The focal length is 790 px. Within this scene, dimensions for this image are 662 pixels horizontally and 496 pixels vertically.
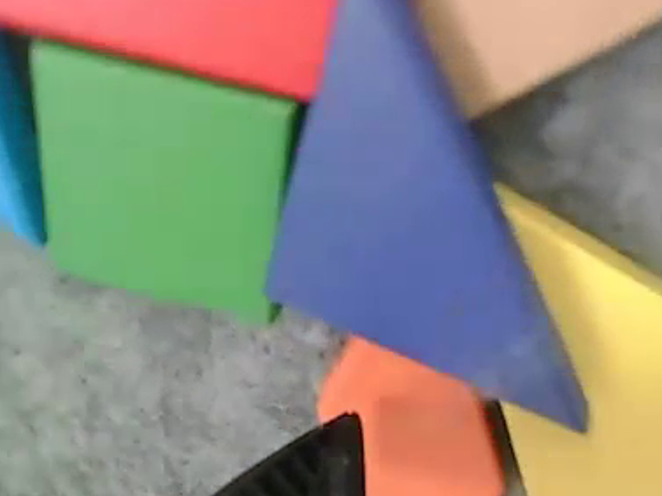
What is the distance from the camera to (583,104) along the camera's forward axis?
0.105 metres

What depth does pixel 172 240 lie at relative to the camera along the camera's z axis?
121mm

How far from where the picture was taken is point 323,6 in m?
0.101

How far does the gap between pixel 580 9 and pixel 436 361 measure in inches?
1.96

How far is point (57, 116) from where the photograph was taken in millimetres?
116

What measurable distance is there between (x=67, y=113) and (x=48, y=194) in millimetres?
13

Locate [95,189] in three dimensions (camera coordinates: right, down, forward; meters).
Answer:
(-0.033, -0.008, 0.120)

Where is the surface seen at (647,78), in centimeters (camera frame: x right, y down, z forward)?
(4.1, -2.2, 10.2)

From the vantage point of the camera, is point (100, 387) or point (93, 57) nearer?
point (93, 57)

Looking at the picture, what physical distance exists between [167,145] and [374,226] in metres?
0.031

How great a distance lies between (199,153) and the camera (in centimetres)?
11.4

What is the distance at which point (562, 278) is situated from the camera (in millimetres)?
105

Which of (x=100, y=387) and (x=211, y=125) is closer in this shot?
(x=211, y=125)

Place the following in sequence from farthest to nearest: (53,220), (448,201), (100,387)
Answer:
(100,387), (53,220), (448,201)

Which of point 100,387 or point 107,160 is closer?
point 107,160

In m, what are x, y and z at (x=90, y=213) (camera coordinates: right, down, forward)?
(-0.035, -0.005, 0.122)

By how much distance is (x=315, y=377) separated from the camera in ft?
0.453

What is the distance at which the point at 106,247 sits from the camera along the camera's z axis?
0.409ft

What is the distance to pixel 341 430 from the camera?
113mm

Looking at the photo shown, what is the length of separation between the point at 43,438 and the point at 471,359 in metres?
0.097

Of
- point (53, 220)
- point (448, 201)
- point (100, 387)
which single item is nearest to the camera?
point (448, 201)
